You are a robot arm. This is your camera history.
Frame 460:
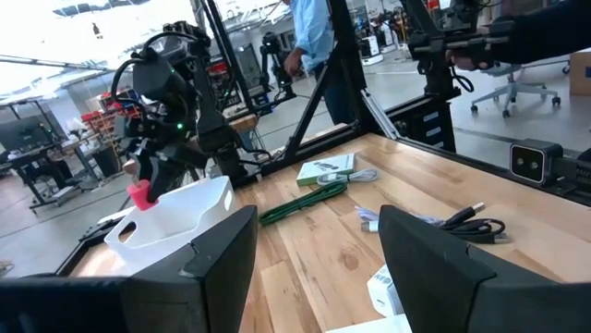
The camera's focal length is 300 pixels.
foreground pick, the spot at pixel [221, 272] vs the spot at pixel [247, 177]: The spot at pixel [221, 272].
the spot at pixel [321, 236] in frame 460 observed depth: 43.7 centimetres.
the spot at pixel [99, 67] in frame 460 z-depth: 404.4 centimetres.
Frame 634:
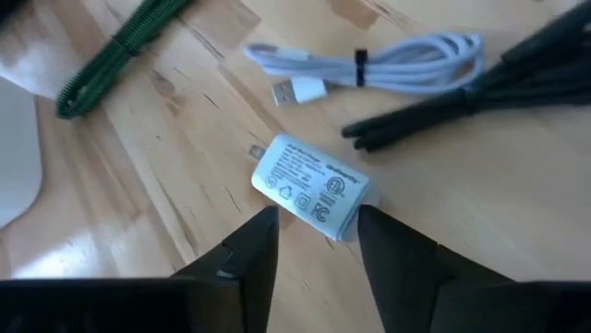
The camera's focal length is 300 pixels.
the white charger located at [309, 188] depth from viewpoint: 11.4 centimetres.
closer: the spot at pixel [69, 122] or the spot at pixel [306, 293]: The spot at pixel [306, 293].
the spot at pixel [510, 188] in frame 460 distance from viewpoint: 40.9 centimetres.
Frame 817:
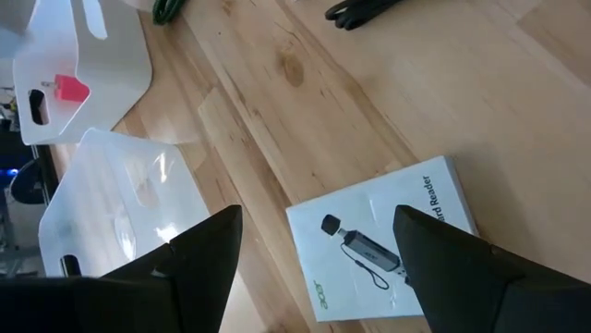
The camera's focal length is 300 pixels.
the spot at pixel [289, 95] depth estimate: 24.5 centimetres.
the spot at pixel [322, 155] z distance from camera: 22.7 centimetres.
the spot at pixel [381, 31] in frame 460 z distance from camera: 434.9 centimetres.
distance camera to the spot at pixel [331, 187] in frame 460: 55.4 centimetres.
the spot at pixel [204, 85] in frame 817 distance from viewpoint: 30.7 centimetres.
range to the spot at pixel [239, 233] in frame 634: 8.0 centimetres.
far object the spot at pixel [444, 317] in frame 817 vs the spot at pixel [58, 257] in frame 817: The spot at pixel [58, 257] in frame 817.
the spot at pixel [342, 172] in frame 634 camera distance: 11.2 centimetres.
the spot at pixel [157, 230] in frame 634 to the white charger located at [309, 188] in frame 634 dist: 12.1 centimetres.
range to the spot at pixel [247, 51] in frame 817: 27.1 centimetres.
